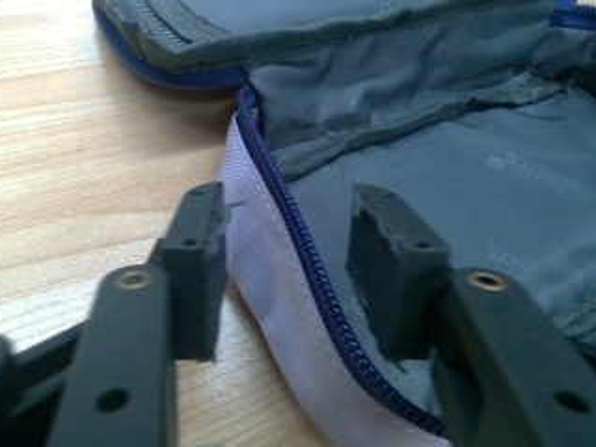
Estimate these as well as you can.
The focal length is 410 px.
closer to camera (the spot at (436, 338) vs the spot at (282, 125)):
spot at (436, 338)
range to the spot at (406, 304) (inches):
3.1
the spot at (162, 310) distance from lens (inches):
2.5
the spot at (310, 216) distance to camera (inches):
5.3
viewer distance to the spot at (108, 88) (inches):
5.9
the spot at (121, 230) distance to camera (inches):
4.9
